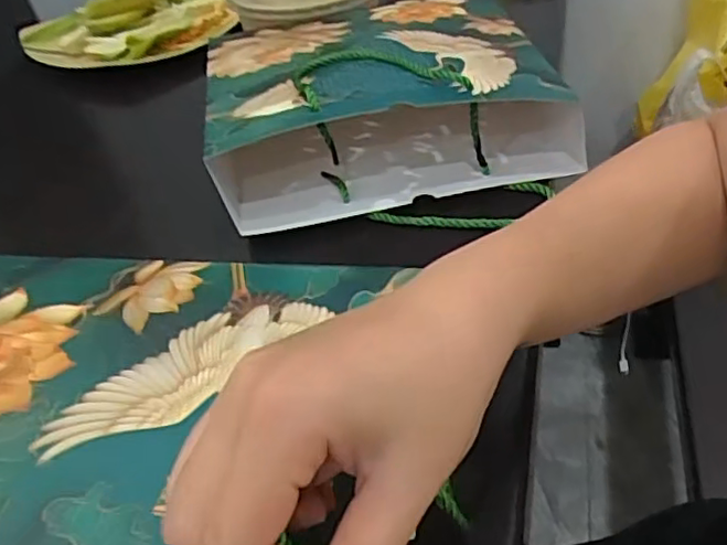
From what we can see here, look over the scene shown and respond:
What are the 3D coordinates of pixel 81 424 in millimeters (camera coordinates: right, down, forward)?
(-112, 62, 297)

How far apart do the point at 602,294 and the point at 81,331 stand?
0.238 m

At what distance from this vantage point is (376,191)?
504 mm

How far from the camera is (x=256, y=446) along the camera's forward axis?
0.191 meters

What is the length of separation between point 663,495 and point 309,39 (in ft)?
2.952

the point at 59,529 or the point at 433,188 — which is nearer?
the point at 59,529

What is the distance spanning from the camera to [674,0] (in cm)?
110.8

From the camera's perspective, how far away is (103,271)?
366mm

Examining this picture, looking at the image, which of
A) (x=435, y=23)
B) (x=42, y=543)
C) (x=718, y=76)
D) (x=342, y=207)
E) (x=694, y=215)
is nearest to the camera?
(x=42, y=543)

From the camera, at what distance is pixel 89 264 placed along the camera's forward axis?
0.372 meters

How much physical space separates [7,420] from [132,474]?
0.066 meters

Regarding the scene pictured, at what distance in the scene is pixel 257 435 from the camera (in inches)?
7.54

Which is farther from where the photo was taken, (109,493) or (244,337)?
(244,337)

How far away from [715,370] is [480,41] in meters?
0.445

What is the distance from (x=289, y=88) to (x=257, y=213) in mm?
89

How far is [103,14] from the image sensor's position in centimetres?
80.0

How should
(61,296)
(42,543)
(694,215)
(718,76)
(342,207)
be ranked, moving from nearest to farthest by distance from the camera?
(42,543) < (694,215) < (61,296) < (342,207) < (718,76)

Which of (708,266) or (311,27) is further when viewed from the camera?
(311,27)

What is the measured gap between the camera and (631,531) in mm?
494

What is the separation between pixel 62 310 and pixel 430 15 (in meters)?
0.389

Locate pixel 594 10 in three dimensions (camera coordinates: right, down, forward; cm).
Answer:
(36.9, -41.7, 105.8)

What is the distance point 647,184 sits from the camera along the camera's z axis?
30.4cm

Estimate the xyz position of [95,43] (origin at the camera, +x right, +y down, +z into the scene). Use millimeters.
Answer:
(-271, -236, 777)
